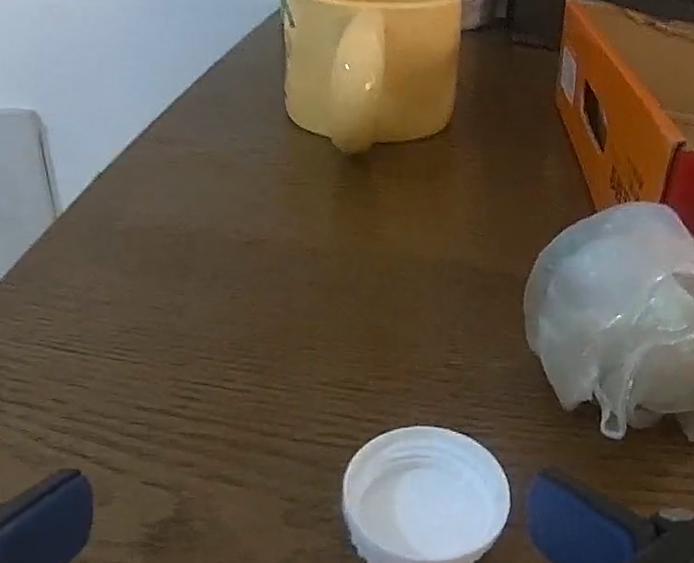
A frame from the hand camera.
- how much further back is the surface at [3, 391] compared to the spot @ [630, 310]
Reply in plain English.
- The camera's distance to the surface at [3, 391] is greater than its distance to the spot @ [630, 310] by 3.8 cm.
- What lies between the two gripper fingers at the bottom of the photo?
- A round white screw cap lies between them.
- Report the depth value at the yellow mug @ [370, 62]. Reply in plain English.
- Relative to the camera, the yellow mug @ [370, 62] sits at a depth of 29.5 cm.
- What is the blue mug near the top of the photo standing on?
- The mug is actually yellow, and it is standing on a brown wooden surface.
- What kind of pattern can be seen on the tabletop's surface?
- It has a streaky wood-grain pattern.
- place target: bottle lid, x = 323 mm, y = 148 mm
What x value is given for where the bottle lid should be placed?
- The given x value is 323 mm.
